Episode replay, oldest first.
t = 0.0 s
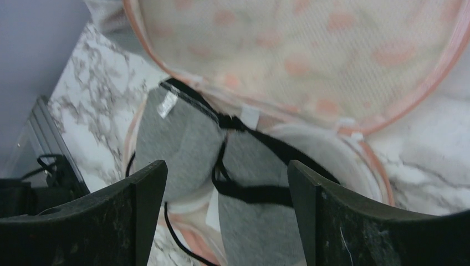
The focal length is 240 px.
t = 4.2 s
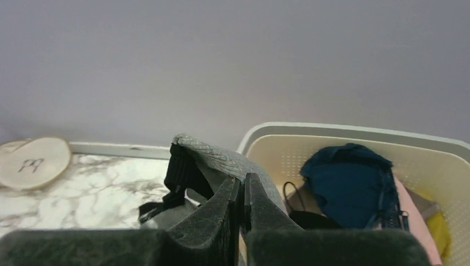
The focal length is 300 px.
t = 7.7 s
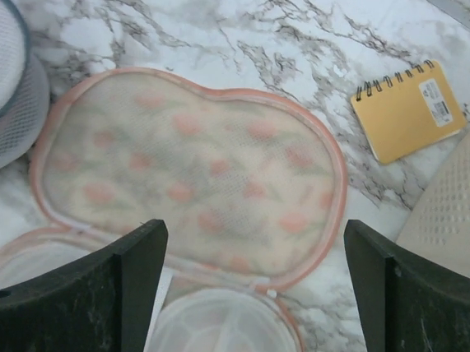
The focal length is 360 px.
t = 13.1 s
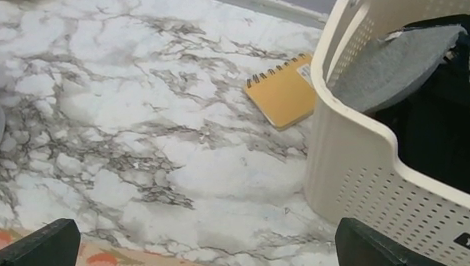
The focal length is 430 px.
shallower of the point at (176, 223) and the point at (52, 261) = the point at (52, 261)
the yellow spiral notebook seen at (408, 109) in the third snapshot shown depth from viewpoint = 360 mm
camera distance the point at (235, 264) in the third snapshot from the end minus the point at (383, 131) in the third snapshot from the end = -362 mm
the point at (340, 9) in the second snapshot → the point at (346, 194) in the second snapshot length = 288 mm
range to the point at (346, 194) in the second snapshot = 473 mm
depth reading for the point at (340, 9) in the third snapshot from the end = 417 mm
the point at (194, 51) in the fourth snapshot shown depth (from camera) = 620 mm
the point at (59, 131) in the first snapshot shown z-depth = 498 mm
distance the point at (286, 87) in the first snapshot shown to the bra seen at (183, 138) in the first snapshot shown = 128 mm
